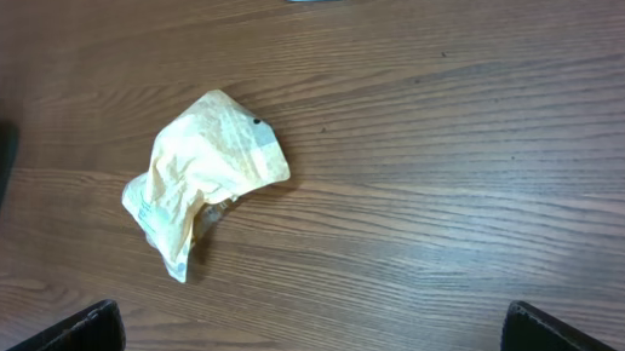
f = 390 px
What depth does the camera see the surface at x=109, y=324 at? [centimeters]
9.0 cm.

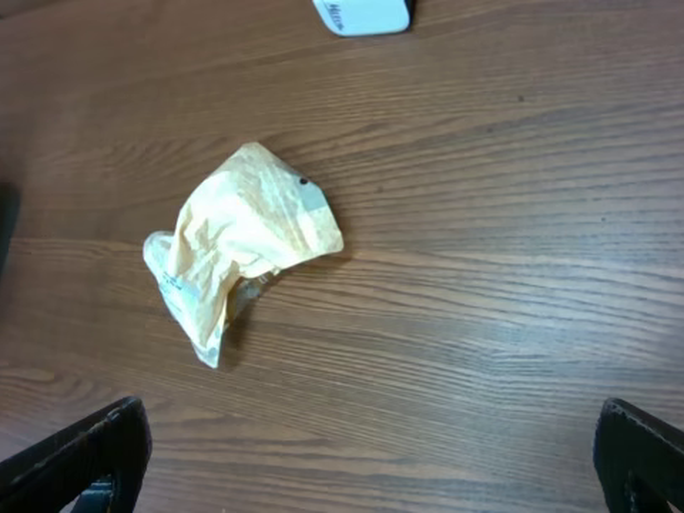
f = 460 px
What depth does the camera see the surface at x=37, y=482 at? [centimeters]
6.8 cm.

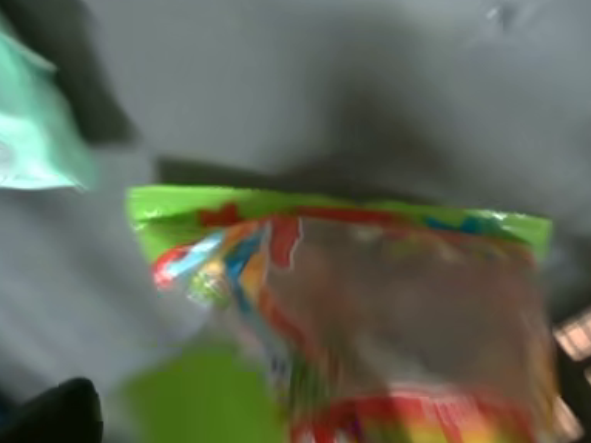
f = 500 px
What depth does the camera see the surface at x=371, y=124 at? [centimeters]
16.5 cm.

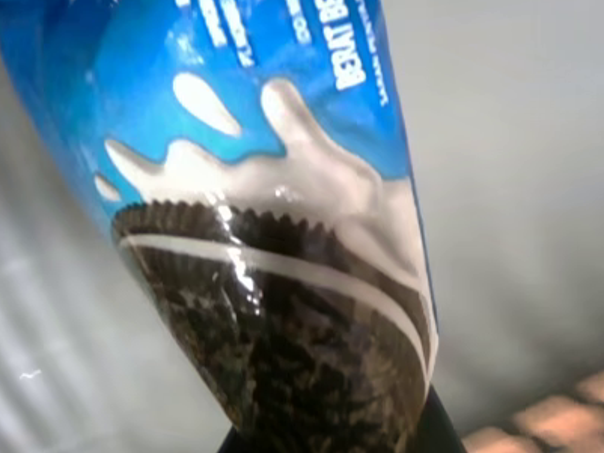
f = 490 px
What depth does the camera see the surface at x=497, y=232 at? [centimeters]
20.4 cm.

